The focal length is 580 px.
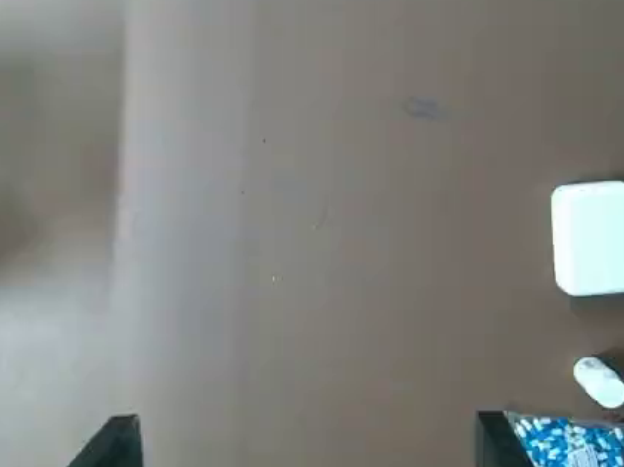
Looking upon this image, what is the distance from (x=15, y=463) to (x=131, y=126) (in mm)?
394

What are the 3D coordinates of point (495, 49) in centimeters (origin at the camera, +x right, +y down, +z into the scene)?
(18.1, -18.1, 54.9)

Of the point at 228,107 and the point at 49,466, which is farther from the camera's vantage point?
the point at 49,466

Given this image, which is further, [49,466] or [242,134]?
[49,466]

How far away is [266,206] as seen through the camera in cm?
59.1

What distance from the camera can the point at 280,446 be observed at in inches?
24.57

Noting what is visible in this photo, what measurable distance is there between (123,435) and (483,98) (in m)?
0.51

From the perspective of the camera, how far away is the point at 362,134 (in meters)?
0.57

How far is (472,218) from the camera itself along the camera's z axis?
0.57 metres

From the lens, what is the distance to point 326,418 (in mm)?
615

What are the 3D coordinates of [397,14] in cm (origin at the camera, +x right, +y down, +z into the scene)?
(8.4, -21.6, 55.4)

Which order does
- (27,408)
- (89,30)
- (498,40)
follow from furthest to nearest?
(27,408) → (89,30) → (498,40)

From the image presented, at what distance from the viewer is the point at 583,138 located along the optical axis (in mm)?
553

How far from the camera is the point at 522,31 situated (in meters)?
0.55

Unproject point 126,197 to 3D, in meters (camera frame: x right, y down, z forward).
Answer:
(-0.191, -0.037, 0.603)

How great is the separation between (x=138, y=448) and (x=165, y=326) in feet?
1.58

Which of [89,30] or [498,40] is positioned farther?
[89,30]

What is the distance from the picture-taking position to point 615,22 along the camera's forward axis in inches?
21.09

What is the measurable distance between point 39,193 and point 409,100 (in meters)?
0.40

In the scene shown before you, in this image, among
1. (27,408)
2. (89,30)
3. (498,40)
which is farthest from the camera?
(27,408)

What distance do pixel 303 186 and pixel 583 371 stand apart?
34.0cm

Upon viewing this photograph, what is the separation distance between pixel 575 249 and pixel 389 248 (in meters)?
0.18

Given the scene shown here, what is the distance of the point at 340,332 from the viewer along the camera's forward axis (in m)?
0.60
